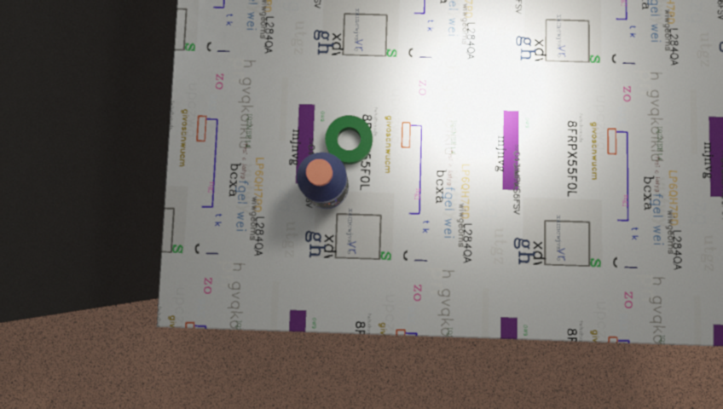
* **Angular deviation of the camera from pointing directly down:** 6 degrees
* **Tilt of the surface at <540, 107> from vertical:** 90 degrees
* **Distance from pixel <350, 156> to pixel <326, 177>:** 5.2 inches
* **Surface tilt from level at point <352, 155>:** 0 degrees
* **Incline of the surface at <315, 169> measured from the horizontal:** 0 degrees
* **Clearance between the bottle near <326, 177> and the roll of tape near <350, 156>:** 0.3 inches
